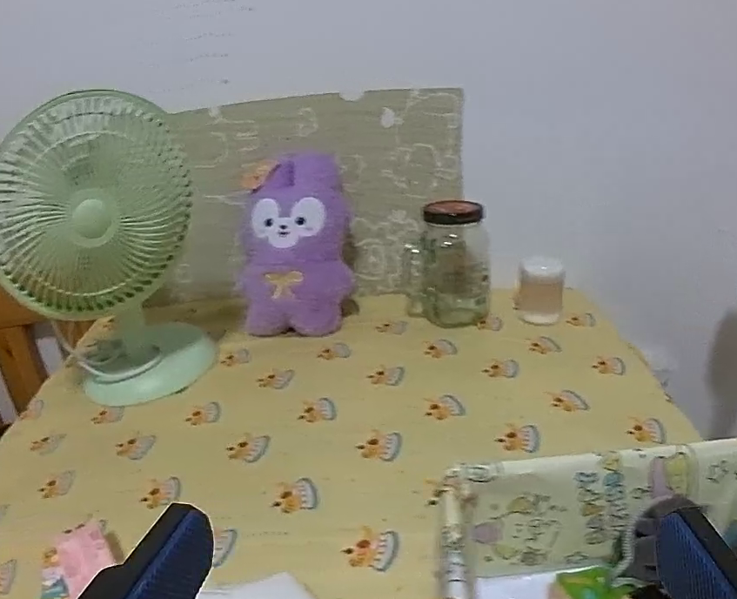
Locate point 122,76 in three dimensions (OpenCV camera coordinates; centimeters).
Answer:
(-33.8, -30.6, 62.9)

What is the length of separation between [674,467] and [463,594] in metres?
0.147

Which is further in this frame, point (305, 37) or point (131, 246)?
point (305, 37)

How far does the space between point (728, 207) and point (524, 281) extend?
1.258 feet

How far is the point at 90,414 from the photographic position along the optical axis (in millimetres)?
515

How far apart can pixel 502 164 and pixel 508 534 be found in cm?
52.2

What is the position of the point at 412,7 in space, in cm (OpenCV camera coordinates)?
(4.5, -36.9, 60.3)

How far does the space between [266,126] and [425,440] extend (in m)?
0.449

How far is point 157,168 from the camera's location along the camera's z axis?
45.5 centimetres

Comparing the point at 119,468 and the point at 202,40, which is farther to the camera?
the point at 202,40

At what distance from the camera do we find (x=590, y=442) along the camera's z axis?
0.409m

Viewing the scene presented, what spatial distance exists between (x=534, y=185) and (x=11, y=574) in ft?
2.372

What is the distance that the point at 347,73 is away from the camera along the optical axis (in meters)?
0.637

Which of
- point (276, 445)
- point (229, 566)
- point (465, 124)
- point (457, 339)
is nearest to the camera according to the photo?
point (229, 566)

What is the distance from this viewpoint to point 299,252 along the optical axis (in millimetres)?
618

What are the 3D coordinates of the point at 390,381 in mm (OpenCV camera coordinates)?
(21, 82, 532)

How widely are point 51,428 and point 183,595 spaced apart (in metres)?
0.512

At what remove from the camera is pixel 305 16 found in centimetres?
60.9

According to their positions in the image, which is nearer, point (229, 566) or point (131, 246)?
point (229, 566)

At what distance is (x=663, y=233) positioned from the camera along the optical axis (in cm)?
70.1

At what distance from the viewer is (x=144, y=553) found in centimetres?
8.6

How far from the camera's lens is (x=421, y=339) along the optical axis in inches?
24.19

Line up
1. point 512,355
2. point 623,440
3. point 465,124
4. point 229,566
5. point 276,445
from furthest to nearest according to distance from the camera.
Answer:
1. point 465,124
2. point 512,355
3. point 276,445
4. point 623,440
5. point 229,566
